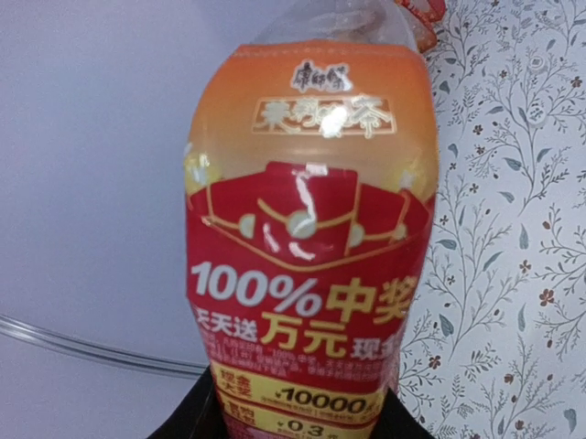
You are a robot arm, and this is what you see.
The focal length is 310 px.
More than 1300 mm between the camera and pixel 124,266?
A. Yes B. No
B. No

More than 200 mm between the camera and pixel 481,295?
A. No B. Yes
B. Yes

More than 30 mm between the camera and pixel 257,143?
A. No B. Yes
B. Yes

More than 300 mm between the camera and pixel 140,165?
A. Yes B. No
A. Yes

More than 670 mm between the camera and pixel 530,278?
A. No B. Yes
A. No

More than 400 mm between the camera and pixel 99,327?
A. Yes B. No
A. Yes

